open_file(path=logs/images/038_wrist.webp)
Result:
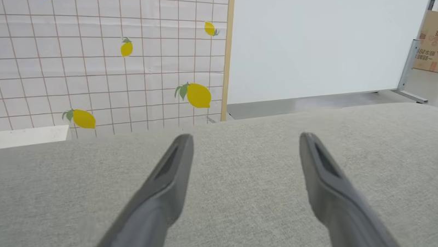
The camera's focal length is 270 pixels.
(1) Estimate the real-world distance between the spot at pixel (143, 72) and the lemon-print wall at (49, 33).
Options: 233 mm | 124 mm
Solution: 233 mm
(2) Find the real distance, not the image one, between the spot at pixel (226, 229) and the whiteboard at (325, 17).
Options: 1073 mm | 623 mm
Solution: 1073 mm
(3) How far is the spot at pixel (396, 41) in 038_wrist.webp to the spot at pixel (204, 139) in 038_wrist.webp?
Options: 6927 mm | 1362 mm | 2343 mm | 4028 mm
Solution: 1362 mm
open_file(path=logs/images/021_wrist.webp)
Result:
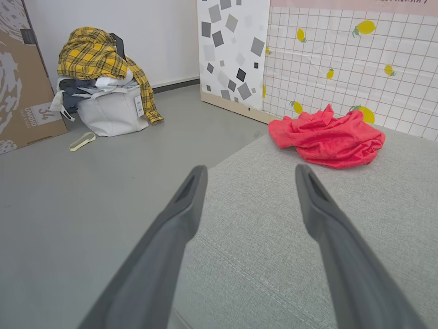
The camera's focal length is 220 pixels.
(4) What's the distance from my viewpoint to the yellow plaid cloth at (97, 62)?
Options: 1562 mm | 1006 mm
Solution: 1006 mm
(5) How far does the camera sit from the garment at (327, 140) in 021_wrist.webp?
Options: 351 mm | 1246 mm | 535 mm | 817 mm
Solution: 351 mm
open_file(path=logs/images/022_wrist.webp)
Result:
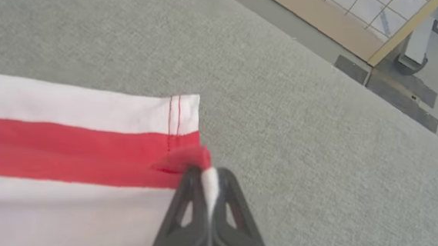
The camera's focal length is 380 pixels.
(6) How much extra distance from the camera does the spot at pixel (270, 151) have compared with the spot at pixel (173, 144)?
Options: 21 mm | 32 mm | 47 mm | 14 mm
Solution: 32 mm
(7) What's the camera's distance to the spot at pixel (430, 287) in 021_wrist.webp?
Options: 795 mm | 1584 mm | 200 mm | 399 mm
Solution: 200 mm
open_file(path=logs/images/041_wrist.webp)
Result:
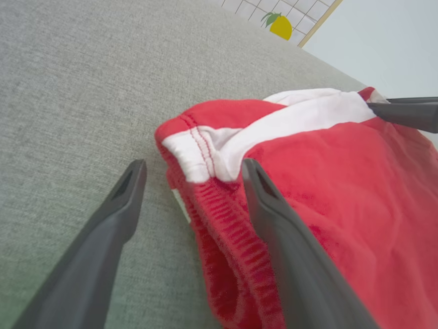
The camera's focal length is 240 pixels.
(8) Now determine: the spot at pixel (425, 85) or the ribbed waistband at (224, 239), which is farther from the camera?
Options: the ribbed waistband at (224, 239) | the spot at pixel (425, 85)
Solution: the spot at pixel (425, 85)
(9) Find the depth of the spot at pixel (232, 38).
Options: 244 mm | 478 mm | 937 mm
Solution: 244 mm
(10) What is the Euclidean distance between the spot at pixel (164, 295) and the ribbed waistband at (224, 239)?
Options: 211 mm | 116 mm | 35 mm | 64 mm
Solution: 35 mm
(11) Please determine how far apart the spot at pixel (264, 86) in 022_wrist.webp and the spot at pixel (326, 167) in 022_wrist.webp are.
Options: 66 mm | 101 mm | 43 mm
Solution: 66 mm
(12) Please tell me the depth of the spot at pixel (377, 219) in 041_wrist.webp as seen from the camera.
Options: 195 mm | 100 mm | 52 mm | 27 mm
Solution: 195 mm
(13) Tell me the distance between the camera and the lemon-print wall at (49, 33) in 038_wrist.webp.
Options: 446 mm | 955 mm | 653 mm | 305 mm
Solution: 653 mm
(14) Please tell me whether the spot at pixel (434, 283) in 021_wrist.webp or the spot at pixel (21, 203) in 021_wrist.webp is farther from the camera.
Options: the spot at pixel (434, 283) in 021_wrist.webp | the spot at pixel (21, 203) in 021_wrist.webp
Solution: the spot at pixel (21, 203) in 021_wrist.webp
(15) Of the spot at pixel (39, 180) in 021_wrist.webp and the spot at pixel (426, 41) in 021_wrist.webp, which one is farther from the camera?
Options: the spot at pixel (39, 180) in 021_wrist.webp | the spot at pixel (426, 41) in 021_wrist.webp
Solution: the spot at pixel (39, 180) in 021_wrist.webp
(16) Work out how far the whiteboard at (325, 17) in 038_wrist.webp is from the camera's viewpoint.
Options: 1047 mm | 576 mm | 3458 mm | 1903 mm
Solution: 1047 mm
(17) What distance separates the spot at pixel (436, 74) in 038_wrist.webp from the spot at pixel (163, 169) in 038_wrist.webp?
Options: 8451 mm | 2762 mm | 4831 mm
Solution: 2762 mm
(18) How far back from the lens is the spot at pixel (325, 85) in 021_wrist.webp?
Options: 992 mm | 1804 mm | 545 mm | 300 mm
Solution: 992 mm
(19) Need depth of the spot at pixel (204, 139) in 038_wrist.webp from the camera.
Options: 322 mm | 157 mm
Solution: 322 mm
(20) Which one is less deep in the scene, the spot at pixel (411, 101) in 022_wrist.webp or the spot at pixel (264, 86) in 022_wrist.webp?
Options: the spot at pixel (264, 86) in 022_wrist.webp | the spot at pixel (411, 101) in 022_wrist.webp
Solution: the spot at pixel (264, 86) in 022_wrist.webp
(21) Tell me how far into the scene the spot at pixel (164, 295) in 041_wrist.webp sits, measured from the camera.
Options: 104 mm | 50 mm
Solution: 104 mm
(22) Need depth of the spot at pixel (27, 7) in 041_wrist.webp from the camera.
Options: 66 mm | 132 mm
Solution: 132 mm
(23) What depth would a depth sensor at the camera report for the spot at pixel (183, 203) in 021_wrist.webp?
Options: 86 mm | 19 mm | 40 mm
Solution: 86 mm
